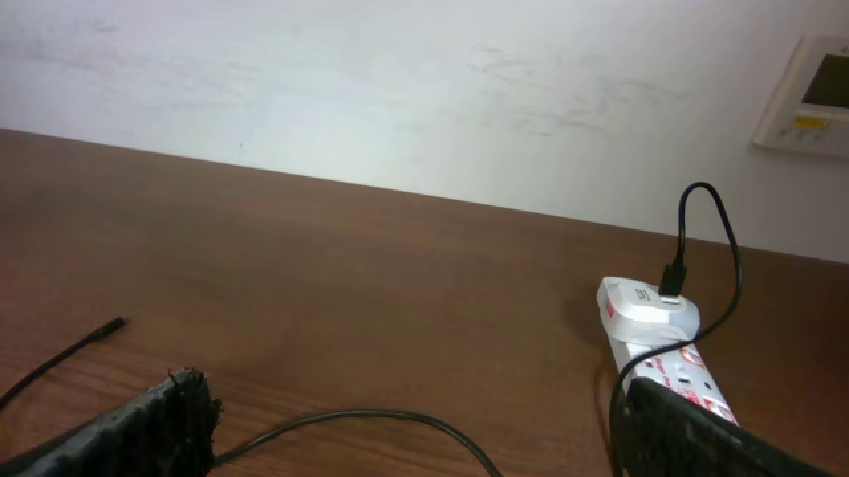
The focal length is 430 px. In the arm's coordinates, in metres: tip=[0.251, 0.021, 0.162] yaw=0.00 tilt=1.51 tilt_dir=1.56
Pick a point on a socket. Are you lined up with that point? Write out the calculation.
Socket: pixel (670, 365)
Where the gripper would land if it went straight down: below the picture
Offset right in the picture ≈ 0.208 m
Offset up in the picture ≈ 0.179 m
Picture right, in the arm's axes = (cos(yaw), sin(yaw)) = (cos(0.00), sin(0.00)) = (1.000, 0.000)
Picture up, in the arm's axes = (-sin(yaw), cos(yaw)) = (0.000, 1.000)
Move = offset right · picture right + offset up · picture up = 0.208 · (1.000, 0.000) + 0.179 · (0.000, 1.000) = (0.208, 0.179) m
New position = tip + move = (0.251, 0.021) + (0.208, 0.179) = (0.459, 0.200) m
Distance to move = √(0.208² + 0.179²) = 0.274 m
Lined up (within 0.02 m)? 0.274 ≥ 0.02, so no
